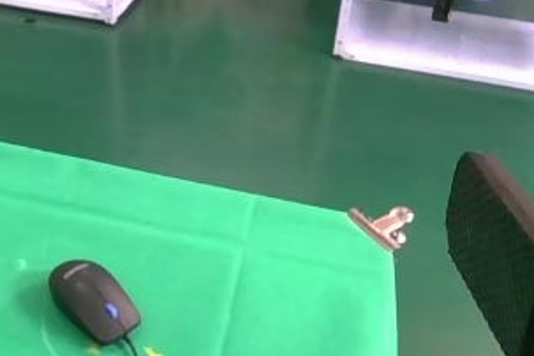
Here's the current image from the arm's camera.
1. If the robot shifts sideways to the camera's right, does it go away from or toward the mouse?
Away from
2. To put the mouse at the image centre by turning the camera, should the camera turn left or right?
Left
